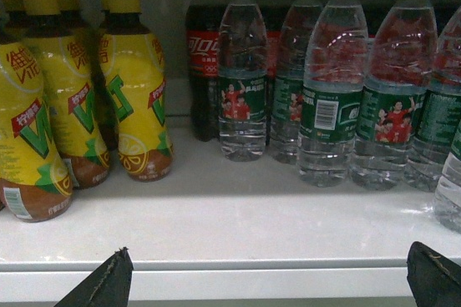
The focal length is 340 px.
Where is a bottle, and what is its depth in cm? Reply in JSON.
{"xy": [397, 78], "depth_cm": 32.9}
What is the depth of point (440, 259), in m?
0.089
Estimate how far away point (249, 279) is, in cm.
29.3
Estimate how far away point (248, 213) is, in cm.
36.3
